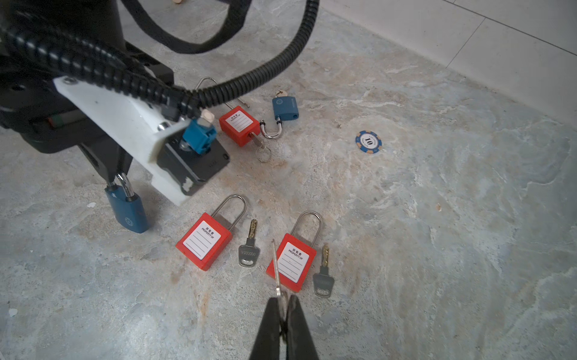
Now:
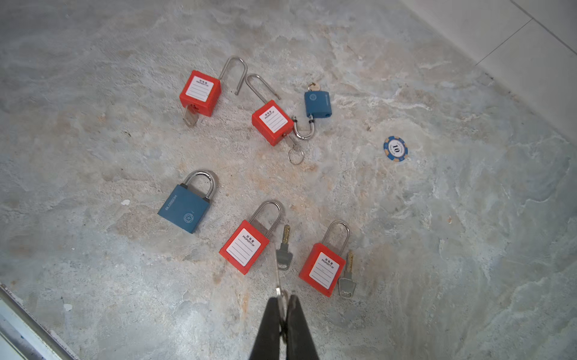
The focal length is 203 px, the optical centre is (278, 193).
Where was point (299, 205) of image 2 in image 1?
[268, 199]
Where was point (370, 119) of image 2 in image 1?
[339, 118]
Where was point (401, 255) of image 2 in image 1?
[386, 247]
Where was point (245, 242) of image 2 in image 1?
[204, 235]
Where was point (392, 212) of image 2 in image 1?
[371, 202]
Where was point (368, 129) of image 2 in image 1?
[338, 126]
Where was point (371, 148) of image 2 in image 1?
[343, 143]
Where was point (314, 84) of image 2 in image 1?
[281, 92]
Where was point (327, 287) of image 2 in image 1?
[296, 281]
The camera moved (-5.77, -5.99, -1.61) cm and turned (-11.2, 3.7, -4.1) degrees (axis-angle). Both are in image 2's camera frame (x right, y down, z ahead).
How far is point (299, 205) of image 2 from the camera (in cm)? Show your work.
Match in image 1: (268, 199)
Lens distortion: small
Without the rotation = (268, 199) rotated by (11.2, -3.7, 4.1) degrees = (256, 158)
Disparity in y = 158 - 205 = -47 px
Pixels from centre = 158 - 193 = -35 px
Depth = (focal length * move down - pixels from centre * move ahead) / disparity = (203 * (-5.99) - (-35) * (-1.61)) / (-47) = (-1215.97 - 56.35) / (-47) = -1272.32 / (-47) = 27.1 cm
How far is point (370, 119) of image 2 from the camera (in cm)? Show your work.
Match in image 1: (339, 118)
Lens distortion: small
Without the rotation = (339, 118) rotated by (11.2, -3.7, 4.1) degrees = (337, 75)
Disparity in y = 75 - 119 = -44 px
Pixels from centre = 75 - 193 = -118 px
Depth = (focal length * move down - pixels from centre * move ahead) / disparity = (203 * (-5.99) - (-118) * (-1.61)) / (-44) = (-1215.97 - 189.98) / (-44) = -1405.95 / (-44) = 32.0 cm
